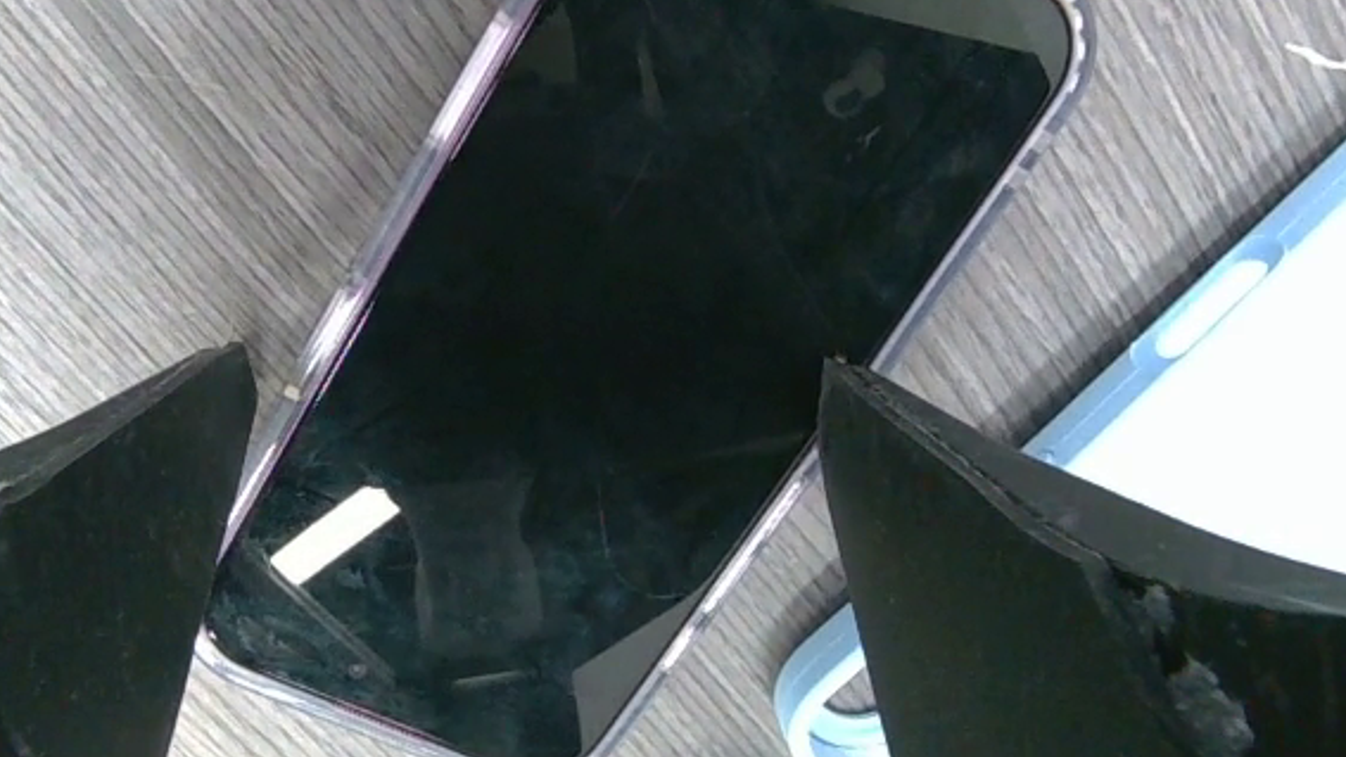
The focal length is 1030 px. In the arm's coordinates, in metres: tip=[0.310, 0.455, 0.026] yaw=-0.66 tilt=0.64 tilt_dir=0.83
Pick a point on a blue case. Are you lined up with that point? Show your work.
Blue case: pixel (1330, 380)
Spot straight below the gripper: (527, 377)
Error right in the image ≈ 0.129 m
Error up in the image ≈ -0.005 m
Image right, in the arm's axes = (cos(yaw), sin(yaw)) = (cos(-0.66), sin(-0.66)) = (0.790, -0.613)
Image up, in the arm's axes = (-sin(yaw), cos(yaw)) = (0.613, 0.790)
Move = error right × image right + error up × image up = 0.129 × (0.790, -0.613) + (-0.005) × (0.613, 0.790) = (0.099, -0.083) m
New position = tip + move = (0.310, 0.455) + (0.099, -0.083) = (0.409, 0.372) m
Distance to move = √(0.099² + (-0.083)²) = 0.129 m
Lined up (within 0.02 m)? 0.129 ≥ 0.02, so no
